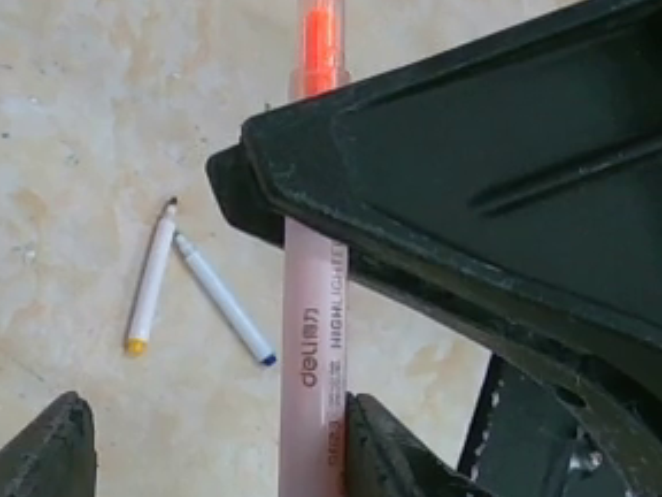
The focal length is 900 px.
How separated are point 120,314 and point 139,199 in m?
0.063

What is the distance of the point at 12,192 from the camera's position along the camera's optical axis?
0.426m

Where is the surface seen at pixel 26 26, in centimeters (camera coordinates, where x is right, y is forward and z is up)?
(-15.8, 45.7, 11.5)

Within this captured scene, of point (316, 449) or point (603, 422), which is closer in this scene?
point (316, 449)

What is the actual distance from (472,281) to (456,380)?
1.321 feet

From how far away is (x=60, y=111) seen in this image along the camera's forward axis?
45.3 centimetres

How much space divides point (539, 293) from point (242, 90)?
1.303ft

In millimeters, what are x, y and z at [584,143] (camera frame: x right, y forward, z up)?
(40, 149, 16)

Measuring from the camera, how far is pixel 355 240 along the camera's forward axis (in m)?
0.137

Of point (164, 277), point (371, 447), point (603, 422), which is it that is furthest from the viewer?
point (164, 277)

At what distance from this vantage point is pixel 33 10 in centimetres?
46.2

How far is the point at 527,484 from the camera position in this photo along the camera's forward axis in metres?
0.532

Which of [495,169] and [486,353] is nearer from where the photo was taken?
[495,169]

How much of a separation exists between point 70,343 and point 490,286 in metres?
0.317

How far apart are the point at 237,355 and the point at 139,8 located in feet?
0.658

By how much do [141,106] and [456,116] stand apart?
14.24 inches

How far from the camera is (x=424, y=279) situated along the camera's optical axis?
0.152 meters

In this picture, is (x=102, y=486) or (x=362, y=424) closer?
(x=362, y=424)

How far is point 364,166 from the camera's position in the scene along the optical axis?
0.447 ft

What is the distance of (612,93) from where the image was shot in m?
0.151

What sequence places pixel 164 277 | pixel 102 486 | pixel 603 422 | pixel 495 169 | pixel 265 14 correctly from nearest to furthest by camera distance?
pixel 495 169
pixel 603 422
pixel 102 486
pixel 164 277
pixel 265 14

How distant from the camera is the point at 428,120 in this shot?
0.462ft

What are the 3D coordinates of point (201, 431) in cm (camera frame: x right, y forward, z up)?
(-6.5, 43.9, -9.1)
